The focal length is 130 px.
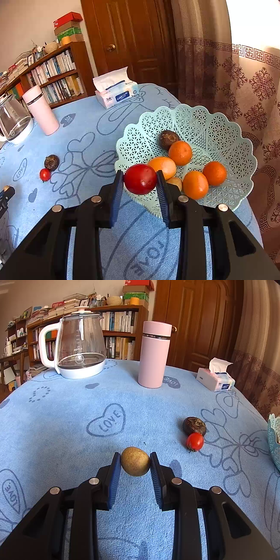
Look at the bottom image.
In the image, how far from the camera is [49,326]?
0.724 ft

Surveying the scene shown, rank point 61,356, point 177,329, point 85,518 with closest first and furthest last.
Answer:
point 85,518 → point 61,356 → point 177,329

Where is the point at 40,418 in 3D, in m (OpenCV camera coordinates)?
(-0.172, -0.004, 0.182)

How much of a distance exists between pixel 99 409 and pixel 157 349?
0.176 meters

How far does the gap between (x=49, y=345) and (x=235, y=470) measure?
6.167 feet

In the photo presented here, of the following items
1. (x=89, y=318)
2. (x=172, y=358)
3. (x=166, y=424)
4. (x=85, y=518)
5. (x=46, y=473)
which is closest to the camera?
(x=85, y=518)

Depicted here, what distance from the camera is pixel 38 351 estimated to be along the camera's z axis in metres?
1.238

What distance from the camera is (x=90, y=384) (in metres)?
0.289

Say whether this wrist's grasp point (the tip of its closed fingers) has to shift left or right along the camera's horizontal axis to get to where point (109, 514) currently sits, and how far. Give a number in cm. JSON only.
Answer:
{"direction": "left", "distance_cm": 2.4}

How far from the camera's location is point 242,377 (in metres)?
0.716

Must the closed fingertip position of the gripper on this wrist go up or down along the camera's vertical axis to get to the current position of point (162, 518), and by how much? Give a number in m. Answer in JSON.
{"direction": "down", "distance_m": 0.064}

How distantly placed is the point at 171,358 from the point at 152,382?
102.1 centimetres

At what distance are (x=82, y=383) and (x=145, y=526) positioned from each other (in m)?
0.303

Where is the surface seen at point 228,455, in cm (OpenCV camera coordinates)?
(14.9, 5.9, 18.1)

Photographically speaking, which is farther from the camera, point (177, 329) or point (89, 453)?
point (177, 329)

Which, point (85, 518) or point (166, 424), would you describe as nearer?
point (85, 518)

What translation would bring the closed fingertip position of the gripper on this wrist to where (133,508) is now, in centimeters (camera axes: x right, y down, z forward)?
(-0.1, 5.4, -1.6)

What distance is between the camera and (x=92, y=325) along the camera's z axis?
0.889 feet

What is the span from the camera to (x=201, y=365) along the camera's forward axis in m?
1.108

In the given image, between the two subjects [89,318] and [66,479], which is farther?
[89,318]

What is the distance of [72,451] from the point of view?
154mm

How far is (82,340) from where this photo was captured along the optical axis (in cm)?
27.9

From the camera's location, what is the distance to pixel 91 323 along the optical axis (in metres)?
0.265

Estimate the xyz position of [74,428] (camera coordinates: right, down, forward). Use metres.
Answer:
(-0.099, 0.013, 0.184)

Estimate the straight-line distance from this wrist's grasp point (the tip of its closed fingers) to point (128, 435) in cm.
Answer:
6.5

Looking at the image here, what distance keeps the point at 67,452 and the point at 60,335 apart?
0.309m

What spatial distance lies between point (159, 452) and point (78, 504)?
0.137m
